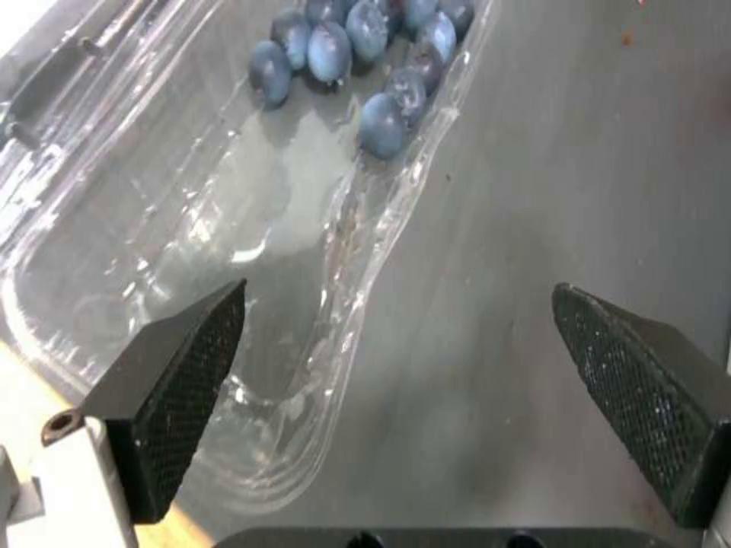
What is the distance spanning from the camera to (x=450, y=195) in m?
0.165

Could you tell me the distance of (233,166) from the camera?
0.156 m

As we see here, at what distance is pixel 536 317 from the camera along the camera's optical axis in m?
0.152

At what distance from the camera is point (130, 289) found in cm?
13.5

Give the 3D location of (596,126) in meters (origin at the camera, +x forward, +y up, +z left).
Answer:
(0.190, 0.059, -0.120)

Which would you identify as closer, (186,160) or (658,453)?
(658,453)

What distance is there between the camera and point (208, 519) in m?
0.116

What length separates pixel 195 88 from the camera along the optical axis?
166 mm

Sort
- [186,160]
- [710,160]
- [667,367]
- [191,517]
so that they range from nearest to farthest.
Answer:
[667,367]
[191,517]
[186,160]
[710,160]

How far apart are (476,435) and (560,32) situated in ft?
0.599

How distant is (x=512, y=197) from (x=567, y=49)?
0.092m

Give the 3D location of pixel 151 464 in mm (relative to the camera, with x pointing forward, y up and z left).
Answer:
(71, -27, 42)

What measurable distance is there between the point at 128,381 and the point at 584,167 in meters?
0.196

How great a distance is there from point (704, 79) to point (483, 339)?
0.641 ft

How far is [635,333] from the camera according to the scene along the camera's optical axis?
0.287ft

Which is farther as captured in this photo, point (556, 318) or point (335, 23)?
point (335, 23)

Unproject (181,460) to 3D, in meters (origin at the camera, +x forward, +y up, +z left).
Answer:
(0.082, -0.031, 0.041)

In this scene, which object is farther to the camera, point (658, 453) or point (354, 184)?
point (354, 184)

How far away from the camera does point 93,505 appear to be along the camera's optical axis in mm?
59

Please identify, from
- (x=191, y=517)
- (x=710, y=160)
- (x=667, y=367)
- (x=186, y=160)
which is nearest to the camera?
(x=667, y=367)

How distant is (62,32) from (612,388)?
0.783ft

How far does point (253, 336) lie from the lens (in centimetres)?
13.6

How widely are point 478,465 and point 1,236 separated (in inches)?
7.28
